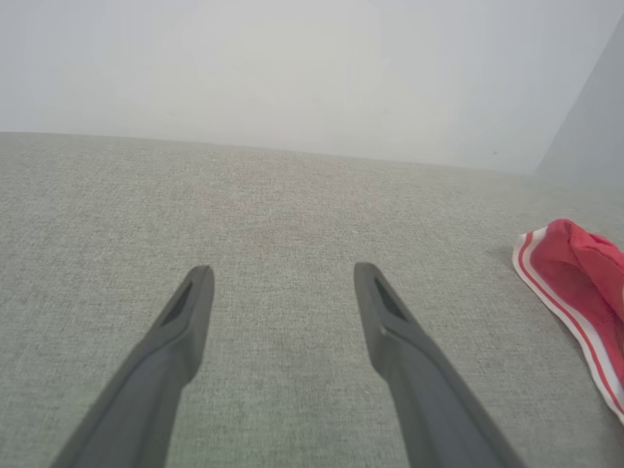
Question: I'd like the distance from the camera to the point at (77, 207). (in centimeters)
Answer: 24.6

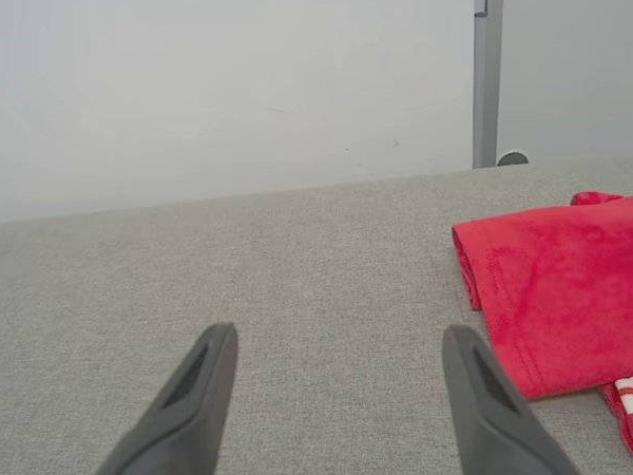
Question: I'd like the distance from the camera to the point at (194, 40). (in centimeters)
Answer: 65.1

